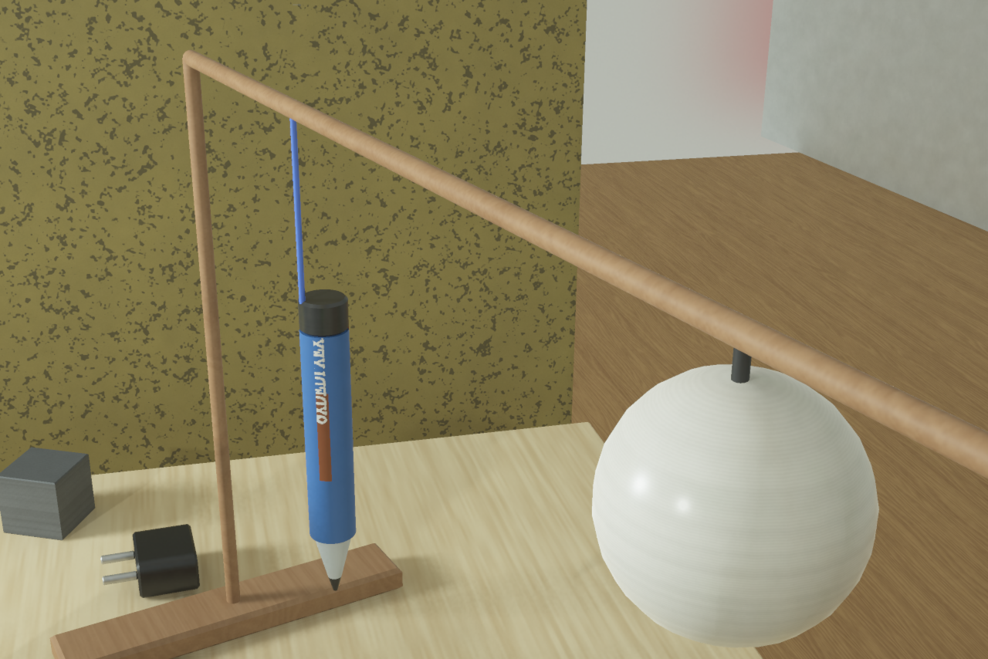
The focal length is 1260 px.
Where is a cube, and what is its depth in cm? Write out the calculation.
Location: (45, 493)
Edges: (41, 537), (52, 450)
Size in pixels = √((52 - 41)² + (537 - 450)²) = 88 px
Real size ≈ 4.6 cm
Distance from the camera = focal length × real size / size in pixels = 1260 × 4.6 / 88 = 65.9 cm
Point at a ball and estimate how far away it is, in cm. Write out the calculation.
Location: (735, 506)
Edges: (594, 484), (875, 527)
Size in pixels = √((875 - 594)² + (527 - 484)²) = 284 px
Real size ≈ 5.2 cm
Distance from the camera = focal length × real size / size in pixels = 1260 × 5.2 / 284 = 23.1 cm
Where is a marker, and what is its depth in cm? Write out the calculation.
Location: (328, 425)
Edges: (305, 441), (352, 439)
Size in pixels = √((352 - 305)² + (441 - 439)²) = 47 px
Real size ≈ 1.7 cm
Distance from the camera = focal length × real size / size in pixels = 1260 × 1.7 / 47 = 45.6 cm
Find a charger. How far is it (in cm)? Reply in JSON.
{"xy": [159, 562], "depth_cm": 60.1}
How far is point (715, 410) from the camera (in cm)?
22.9
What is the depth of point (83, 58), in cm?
70.0
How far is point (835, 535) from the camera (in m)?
0.224
